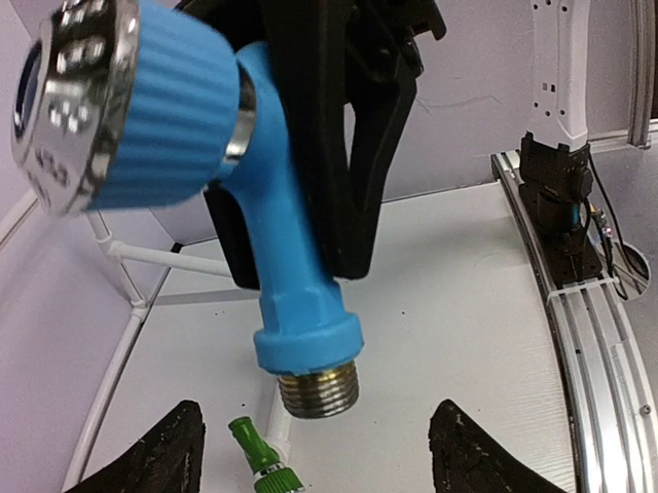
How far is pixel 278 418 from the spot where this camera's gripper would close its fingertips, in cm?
33.5

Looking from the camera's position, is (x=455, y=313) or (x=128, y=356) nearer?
(x=455, y=313)

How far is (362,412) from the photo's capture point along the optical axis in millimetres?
369

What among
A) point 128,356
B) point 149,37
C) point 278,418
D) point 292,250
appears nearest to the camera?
point 149,37

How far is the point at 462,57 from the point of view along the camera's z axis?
0.455 m

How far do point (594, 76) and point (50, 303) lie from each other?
1.035 meters

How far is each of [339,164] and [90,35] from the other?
0.185 feet

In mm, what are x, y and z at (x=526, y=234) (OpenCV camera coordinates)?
(300, -8, 447)

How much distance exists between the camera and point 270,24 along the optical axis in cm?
7.1

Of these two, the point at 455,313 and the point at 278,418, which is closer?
the point at 278,418

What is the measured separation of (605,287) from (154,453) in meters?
0.468

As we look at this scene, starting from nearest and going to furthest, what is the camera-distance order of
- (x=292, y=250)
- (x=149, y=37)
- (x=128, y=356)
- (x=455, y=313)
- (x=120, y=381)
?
(x=149, y=37) < (x=292, y=250) < (x=455, y=313) < (x=120, y=381) < (x=128, y=356)

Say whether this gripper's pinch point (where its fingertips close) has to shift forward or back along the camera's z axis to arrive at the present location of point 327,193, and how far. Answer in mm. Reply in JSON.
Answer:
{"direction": "back", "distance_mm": 18}

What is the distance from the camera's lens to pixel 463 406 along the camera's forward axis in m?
0.327

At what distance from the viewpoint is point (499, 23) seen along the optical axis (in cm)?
40.4

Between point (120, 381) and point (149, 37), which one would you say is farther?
point (120, 381)

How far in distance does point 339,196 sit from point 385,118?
0.137 feet

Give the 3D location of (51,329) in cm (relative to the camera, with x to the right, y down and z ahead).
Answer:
(-48.3, 16.0, 48.9)

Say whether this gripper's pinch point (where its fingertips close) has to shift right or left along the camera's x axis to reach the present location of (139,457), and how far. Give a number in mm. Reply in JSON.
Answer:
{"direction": "left", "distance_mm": 40}

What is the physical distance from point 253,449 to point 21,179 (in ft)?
1.996

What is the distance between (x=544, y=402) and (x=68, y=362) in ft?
2.411

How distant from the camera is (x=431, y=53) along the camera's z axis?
462 millimetres

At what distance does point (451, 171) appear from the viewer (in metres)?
0.594

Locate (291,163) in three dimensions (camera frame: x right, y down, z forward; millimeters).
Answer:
(-6, -17, 76)

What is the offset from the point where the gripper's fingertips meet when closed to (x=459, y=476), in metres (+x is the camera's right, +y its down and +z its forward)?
(0.037, 0.011, -0.020)

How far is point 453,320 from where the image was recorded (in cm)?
40.7

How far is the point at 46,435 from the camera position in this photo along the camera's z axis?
0.414m
